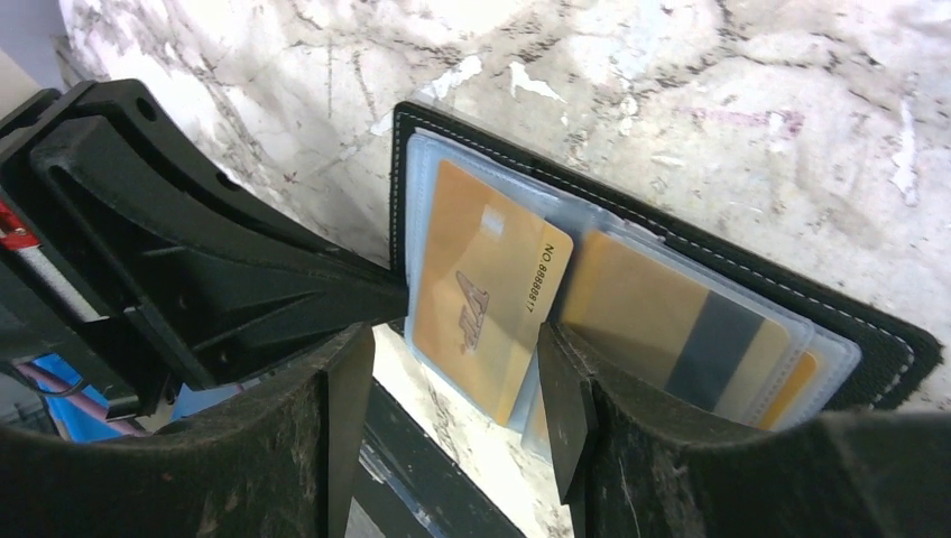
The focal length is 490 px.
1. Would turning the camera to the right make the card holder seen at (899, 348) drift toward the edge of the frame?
no
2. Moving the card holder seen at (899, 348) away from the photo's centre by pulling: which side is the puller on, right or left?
right
